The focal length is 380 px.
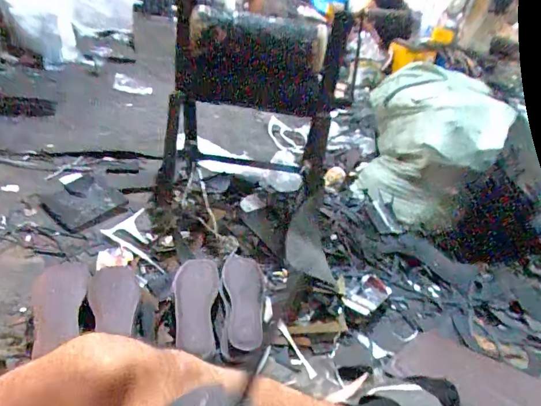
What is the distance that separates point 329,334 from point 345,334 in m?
0.032

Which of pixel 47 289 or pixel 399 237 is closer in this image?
pixel 47 289

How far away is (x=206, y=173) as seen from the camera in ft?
4.221

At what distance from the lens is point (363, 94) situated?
201.9cm

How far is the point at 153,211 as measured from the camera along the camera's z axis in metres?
1.030

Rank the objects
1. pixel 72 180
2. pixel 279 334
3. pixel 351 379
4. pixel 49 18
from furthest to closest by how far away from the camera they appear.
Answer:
1. pixel 49 18
2. pixel 72 180
3. pixel 279 334
4. pixel 351 379

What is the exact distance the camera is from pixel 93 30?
2.300 meters

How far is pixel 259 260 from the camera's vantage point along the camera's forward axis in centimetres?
89.6

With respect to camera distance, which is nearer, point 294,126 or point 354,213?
point 354,213

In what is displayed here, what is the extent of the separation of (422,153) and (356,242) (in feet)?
1.045

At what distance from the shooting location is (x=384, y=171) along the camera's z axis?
1.170m

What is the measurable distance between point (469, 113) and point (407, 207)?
1.046 feet

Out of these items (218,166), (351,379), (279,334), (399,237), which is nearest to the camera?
(351,379)

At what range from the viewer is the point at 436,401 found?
575 millimetres

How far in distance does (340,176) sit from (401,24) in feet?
4.931

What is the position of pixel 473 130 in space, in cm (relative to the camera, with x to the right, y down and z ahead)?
(57.3, -20.4, 105.9)

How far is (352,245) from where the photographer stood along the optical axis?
956 mm

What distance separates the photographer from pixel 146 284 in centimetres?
82.8

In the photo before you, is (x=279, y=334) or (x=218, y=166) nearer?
(x=279, y=334)

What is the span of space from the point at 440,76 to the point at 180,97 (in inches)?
33.73

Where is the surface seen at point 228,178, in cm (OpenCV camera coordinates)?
(-13.2, -7.7, 118.5)

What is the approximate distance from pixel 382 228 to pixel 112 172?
0.853 metres

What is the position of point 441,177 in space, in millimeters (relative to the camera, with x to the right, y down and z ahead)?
(467, -70, 1028)
